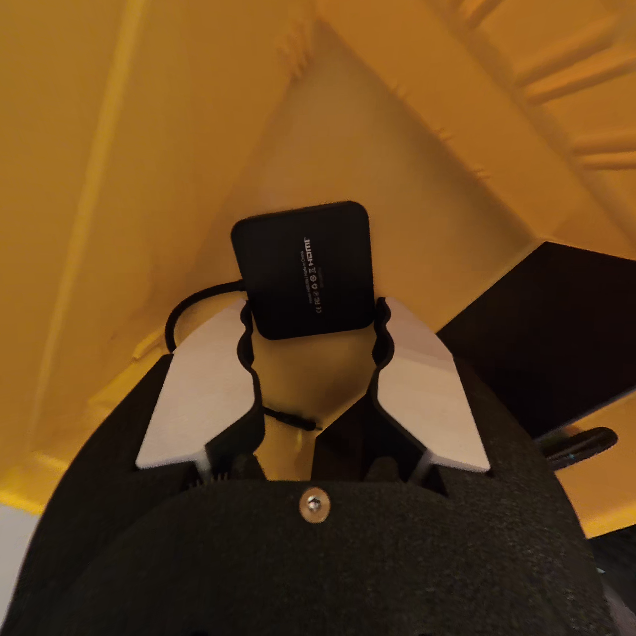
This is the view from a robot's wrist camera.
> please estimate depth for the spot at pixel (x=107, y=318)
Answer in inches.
4.0
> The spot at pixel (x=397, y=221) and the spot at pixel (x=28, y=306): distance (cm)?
13.2
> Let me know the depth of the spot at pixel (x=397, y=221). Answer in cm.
12.7
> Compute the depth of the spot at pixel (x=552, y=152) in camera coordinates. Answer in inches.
3.0
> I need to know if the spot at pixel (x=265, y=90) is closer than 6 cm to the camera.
no
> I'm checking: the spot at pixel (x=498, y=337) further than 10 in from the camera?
no
